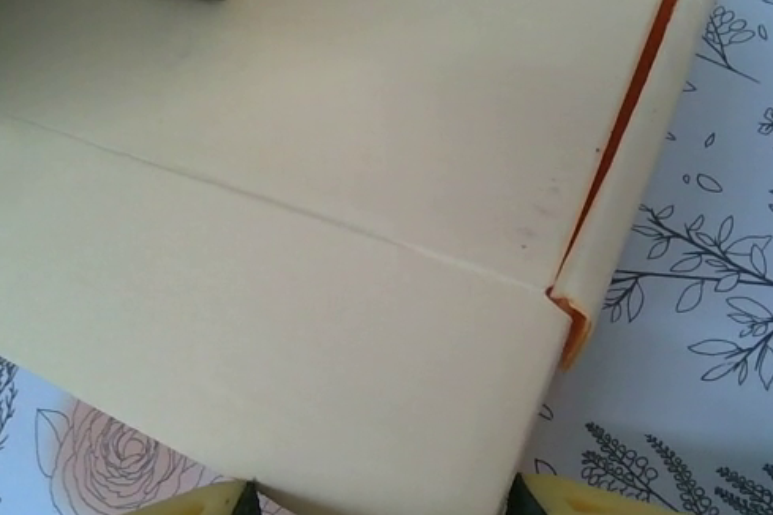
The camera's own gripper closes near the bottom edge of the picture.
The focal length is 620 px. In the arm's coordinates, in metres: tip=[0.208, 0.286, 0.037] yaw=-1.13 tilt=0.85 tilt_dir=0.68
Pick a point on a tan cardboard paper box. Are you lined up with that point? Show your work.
Tan cardboard paper box: at (301, 220)
Going straight down, the gripper lands at: (385, 506)
Offset right in the image ≈ -0.010 m
Offset up in the image ≈ 0.045 m
Image right, in the arm's axes = (cos(yaw), sin(yaw)) = (cos(-1.13), sin(-1.13)) = (0.427, -0.904)
Image up, in the arm's axes = (-sin(yaw), cos(yaw)) = (0.904, 0.427)
Move = offset right × image right + offset up × image up = -0.010 × (0.427, -0.904) + 0.045 × (0.904, 0.427) = (0.036, 0.028) m
New position = tip + move = (0.208, 0.286) + (0.036, 0.028) = (0.244, 0.314) m
Length of the move = √(0.036² + 0.028²) = 0.046 m
Lined up (within 0.02 m)? 0.046 ≥ 0.02, so no
